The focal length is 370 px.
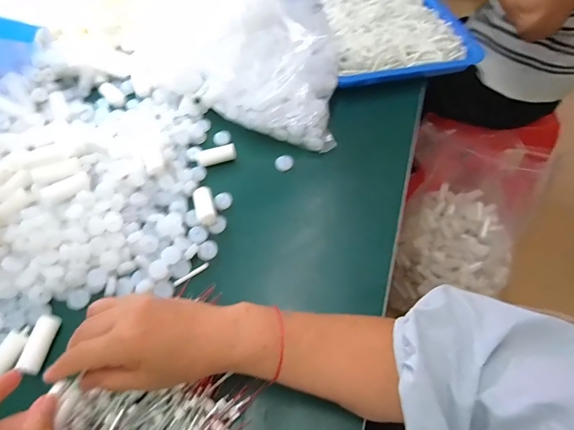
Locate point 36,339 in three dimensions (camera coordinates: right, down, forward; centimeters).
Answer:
(-24.2, 12.0, 35.0)

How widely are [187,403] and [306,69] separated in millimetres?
433

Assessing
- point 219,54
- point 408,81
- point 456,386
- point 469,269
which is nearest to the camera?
point 456,386

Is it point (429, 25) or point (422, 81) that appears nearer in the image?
point (422, 81)

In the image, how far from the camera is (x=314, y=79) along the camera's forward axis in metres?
0.52

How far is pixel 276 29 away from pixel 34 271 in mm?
437

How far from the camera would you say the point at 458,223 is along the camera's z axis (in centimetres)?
94.5

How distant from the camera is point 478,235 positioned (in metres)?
0.94

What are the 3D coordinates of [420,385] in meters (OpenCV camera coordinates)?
(0.095, 0.122, 0.272)

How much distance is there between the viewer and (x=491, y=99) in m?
0.84

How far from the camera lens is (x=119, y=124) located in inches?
20.39

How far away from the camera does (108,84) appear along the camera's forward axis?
0.59 meters

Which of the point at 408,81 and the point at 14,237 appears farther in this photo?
the point at 408,81

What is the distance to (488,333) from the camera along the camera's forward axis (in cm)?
30.3

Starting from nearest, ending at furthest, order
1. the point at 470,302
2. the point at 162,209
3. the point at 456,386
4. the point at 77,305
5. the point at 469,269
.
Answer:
1. the point at 456,386
2. the point at 470,302
3. the point at 77,305
4. the point at 162,209
5. the point at 469,269

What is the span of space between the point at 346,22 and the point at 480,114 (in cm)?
43.3

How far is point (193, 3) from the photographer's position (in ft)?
1.90

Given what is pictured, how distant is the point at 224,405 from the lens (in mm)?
325

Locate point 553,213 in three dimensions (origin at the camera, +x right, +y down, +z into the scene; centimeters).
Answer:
(91.1, -0.4, 131.8)

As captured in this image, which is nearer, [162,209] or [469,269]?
[162,209]

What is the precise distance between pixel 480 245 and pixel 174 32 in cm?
81.6

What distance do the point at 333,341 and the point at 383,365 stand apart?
0.04 m

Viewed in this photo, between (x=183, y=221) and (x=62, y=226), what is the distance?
5.18 inches
